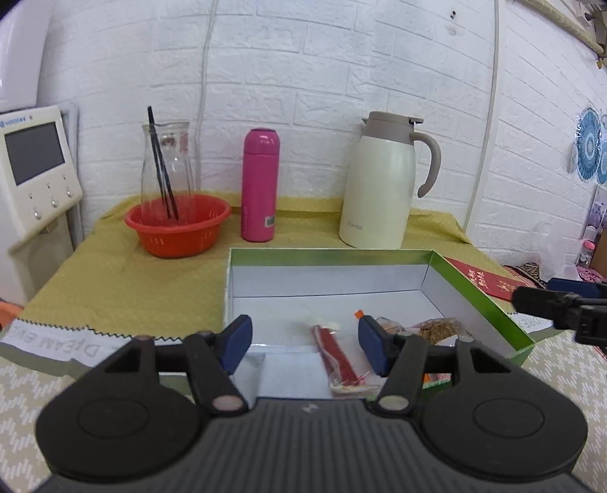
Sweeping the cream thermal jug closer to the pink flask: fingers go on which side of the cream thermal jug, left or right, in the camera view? right
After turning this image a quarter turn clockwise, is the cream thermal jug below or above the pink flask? below
